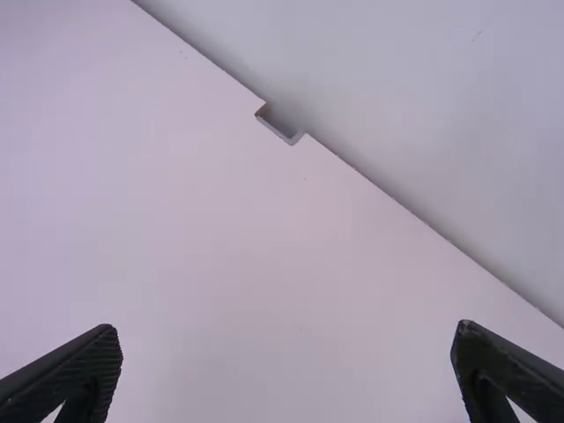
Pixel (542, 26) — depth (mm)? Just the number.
256
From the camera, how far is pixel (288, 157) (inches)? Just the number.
16.9
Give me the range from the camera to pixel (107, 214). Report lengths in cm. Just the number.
34.7
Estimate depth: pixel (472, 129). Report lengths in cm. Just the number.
34.2
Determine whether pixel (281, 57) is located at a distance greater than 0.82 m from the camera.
nope
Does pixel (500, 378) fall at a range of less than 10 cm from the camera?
yep
